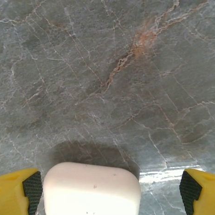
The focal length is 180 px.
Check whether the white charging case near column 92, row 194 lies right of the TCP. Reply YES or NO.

NO.

